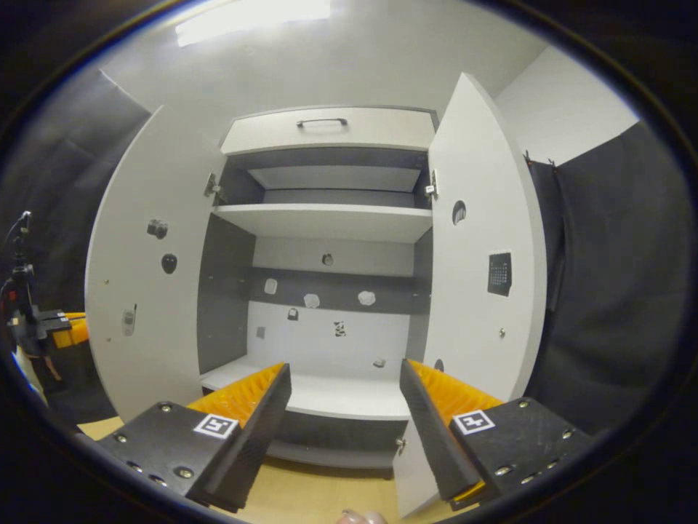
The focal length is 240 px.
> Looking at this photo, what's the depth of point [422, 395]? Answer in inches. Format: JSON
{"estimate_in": 3.8}
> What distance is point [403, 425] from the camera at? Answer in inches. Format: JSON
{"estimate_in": 13.7}
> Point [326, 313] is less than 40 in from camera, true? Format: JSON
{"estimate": true}
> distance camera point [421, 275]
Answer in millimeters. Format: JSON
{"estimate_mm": 509}
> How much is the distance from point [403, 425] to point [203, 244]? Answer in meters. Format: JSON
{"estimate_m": 0.597}
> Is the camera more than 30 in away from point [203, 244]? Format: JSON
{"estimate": false}
